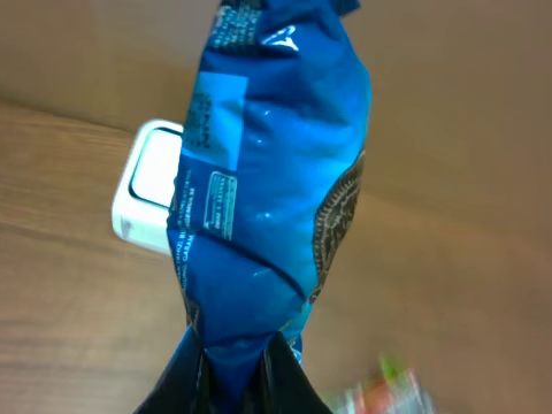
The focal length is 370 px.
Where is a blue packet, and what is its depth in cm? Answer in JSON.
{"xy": [263, 202], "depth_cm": 7.6}
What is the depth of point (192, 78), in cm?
41.9
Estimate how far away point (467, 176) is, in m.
0.473
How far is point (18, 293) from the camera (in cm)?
38.5
